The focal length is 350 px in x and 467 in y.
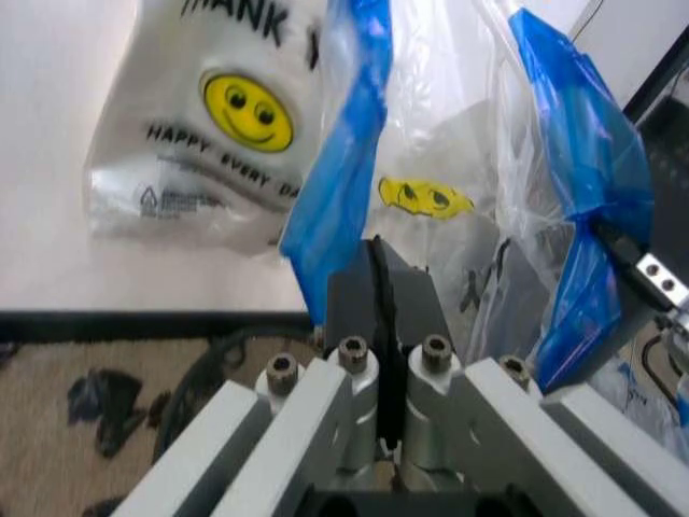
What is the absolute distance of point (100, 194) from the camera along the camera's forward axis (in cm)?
38.3

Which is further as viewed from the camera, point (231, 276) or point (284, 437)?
point (231, 276)

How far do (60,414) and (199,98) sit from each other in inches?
14.55

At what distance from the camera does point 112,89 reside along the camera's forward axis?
13.51 inches

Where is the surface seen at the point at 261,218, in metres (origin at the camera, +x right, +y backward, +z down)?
(-0.114, -0.485, -0.044)

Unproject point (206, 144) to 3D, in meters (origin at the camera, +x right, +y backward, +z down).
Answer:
(-0.169, -0.430, -0.107)

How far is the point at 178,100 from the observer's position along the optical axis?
0.394m

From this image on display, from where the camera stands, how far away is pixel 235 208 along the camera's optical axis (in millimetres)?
476

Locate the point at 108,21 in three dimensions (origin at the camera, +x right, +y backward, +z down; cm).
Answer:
(-22.8, -33.6, -17.4)

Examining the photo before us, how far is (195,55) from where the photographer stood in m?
0.378

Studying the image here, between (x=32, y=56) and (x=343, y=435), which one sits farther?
(x=32, y=56)

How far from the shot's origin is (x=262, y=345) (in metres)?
0.692

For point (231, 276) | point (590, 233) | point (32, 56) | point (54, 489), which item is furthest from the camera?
point (231, 276)

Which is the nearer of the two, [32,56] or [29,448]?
[32,56]

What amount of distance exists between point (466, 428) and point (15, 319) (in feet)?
1.994

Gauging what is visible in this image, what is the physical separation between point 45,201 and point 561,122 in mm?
521

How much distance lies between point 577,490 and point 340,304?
0.068 metres

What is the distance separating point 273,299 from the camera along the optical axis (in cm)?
66.6

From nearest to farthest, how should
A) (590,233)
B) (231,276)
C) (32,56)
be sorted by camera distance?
(590,233) → (32,56) → (231,276)

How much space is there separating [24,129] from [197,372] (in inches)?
13.76

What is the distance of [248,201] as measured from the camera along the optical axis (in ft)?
1.544

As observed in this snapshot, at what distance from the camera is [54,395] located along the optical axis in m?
0.473

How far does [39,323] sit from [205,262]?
0.226 meters
